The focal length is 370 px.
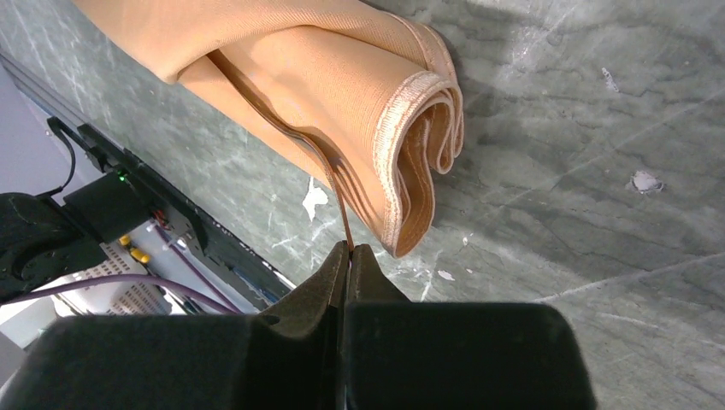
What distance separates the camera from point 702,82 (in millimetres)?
80

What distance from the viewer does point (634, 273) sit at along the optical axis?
116 millimetres

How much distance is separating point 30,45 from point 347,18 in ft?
1.445

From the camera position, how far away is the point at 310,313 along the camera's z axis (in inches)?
3.04

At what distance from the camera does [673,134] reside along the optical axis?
0.089 m

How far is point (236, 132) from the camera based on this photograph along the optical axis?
0.219 meters

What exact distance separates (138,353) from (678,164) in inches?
4.58

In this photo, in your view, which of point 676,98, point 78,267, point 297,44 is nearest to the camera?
point 676,98

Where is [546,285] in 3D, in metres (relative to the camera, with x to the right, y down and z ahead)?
(0.068, 0.032, 0.141)

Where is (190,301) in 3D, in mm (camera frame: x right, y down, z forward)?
(-336, 186, 693)

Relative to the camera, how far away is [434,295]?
0.631 ft

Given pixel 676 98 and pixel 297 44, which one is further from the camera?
pixel 297 44

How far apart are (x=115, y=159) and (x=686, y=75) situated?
1.502 ft

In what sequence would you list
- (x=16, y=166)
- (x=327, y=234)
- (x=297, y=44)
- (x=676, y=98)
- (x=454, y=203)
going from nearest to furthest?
(x=676, y=98)
(x=297, y=44)
(x=454, y=203)
(x=327, y=234)
(x=16, y=166)

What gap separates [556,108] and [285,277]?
0.262 metres

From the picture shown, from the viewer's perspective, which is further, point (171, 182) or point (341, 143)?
point (171, 182)

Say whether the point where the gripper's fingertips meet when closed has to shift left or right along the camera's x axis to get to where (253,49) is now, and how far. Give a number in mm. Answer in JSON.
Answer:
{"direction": "left", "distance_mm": 34}

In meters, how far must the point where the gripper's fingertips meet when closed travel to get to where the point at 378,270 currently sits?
0.040

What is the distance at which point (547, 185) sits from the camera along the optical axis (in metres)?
0.117

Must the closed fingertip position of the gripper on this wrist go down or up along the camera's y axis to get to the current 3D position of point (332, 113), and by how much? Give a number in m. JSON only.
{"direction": "up", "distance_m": 0.046}

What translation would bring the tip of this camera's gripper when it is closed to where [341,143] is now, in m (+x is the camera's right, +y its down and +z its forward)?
(-0.003, -0.038, -0.027)

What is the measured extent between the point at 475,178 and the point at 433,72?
0.043m

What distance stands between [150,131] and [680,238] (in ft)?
1.131

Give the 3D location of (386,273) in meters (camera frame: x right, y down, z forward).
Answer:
(0.009, 0.040, 0.209)

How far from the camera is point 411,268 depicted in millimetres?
191

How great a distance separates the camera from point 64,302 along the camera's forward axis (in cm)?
68.0

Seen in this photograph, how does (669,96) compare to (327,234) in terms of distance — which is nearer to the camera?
(669,96)
